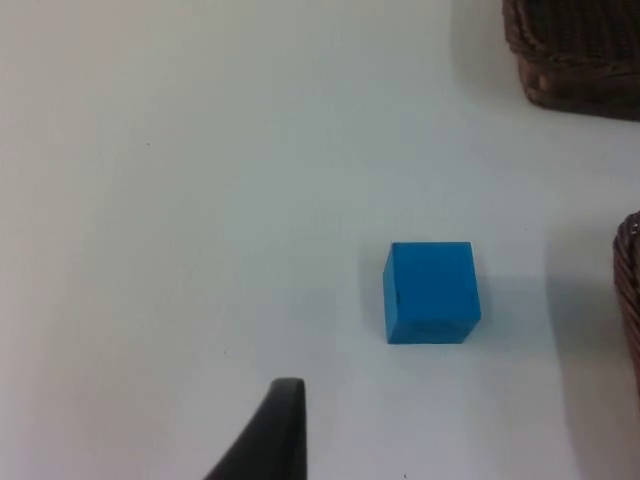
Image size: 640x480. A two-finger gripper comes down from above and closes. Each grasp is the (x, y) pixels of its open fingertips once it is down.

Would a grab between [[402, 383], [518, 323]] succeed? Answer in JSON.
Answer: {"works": false, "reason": "slips"}

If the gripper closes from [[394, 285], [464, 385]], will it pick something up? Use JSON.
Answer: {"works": false, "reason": "finger_hits_object"}

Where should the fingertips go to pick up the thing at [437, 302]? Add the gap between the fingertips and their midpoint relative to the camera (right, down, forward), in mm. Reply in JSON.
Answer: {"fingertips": [[369, 299], [480, 300]], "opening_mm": 71, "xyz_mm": [64, 31, 389]}

